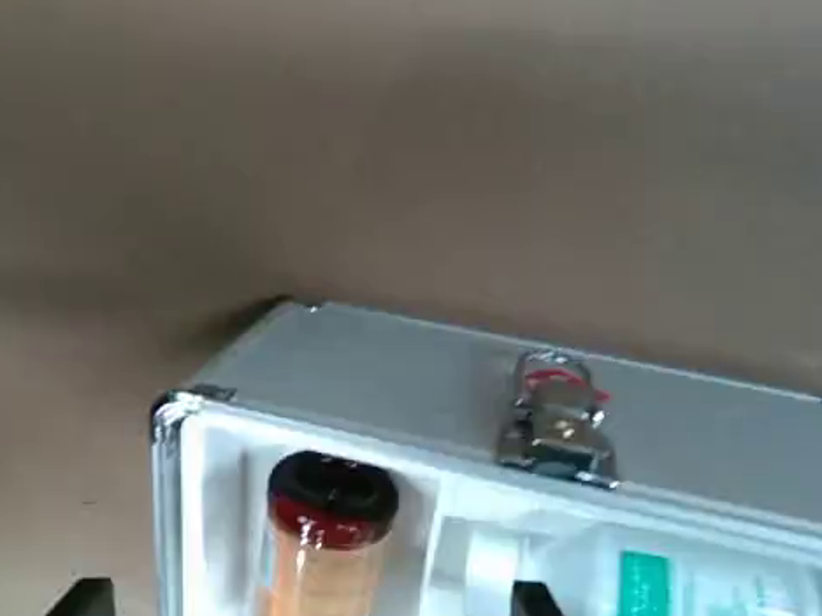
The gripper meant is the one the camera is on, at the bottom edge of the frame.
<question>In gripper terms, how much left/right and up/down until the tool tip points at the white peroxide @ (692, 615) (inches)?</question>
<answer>Translate 4.1in to the right and 0.9in down.</answer>
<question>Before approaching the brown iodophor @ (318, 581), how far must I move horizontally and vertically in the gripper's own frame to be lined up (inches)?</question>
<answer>Move 0.1in to the left and 1.0in down.</answer>
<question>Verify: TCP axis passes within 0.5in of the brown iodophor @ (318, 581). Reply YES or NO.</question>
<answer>NO</answer>
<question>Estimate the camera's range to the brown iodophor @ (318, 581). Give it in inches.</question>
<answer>Looks like 8.7in.</answer>
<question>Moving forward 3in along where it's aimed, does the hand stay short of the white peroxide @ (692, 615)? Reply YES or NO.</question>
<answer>NO</answer>
